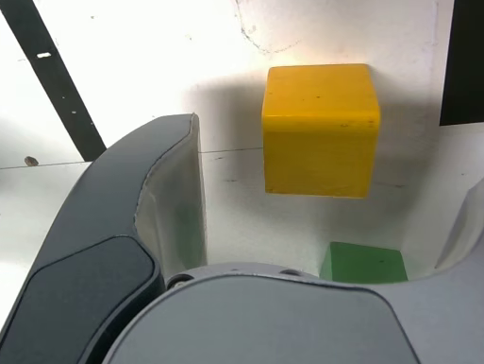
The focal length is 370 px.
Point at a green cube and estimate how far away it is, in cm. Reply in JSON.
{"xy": [349, 264], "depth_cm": 21.1}
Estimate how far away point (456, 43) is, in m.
0.141
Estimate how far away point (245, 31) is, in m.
0.157
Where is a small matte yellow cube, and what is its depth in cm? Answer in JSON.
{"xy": [320, 109], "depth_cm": 13.2}
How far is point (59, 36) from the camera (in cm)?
17.8
